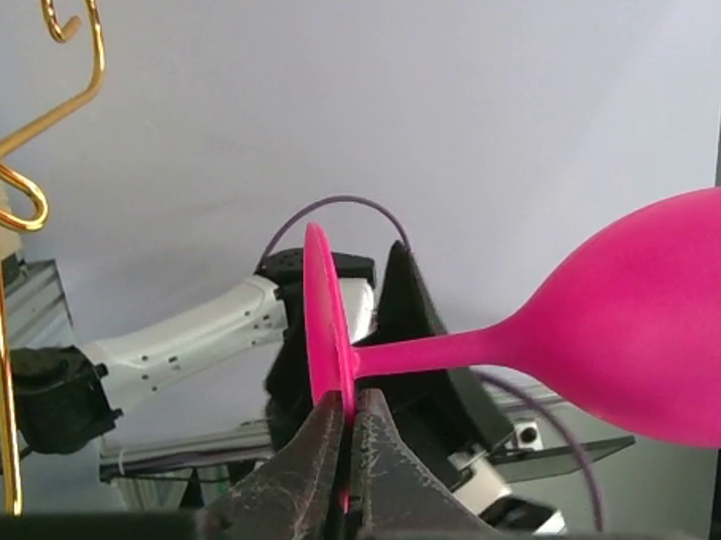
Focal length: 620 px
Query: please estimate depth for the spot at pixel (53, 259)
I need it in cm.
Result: 83.1
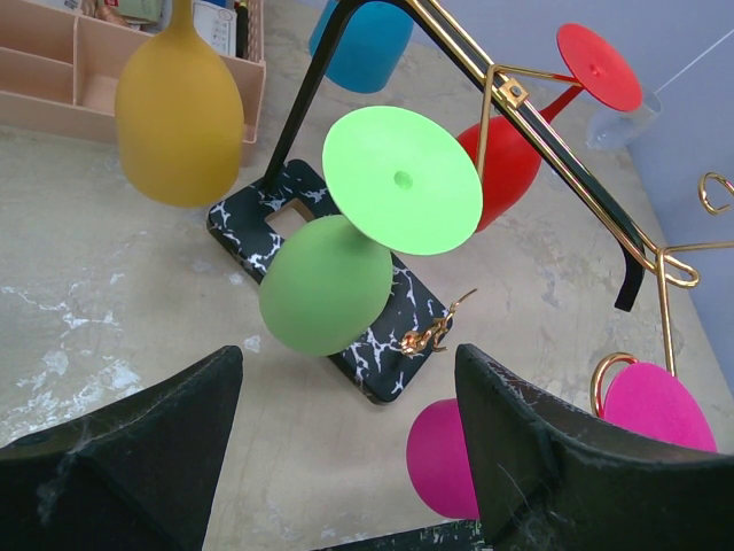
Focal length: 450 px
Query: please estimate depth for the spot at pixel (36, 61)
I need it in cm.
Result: 38.4
